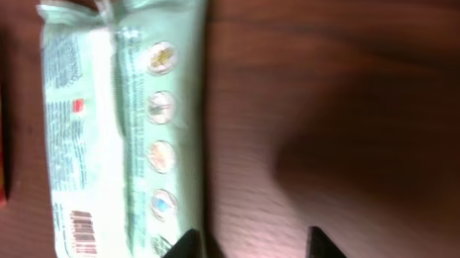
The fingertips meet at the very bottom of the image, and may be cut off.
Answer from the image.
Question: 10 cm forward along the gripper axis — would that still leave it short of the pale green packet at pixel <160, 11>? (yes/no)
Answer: no

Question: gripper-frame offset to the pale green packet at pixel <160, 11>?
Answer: 3.5 cm to the left / 6.4 cm up / 6.5 cm forward

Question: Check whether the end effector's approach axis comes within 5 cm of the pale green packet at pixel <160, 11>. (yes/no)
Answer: no

